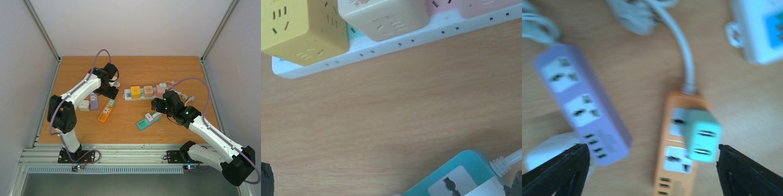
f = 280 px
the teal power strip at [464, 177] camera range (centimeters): 20.6
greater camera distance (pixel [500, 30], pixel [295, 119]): pixel [295, 119]
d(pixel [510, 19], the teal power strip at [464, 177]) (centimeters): 13.8
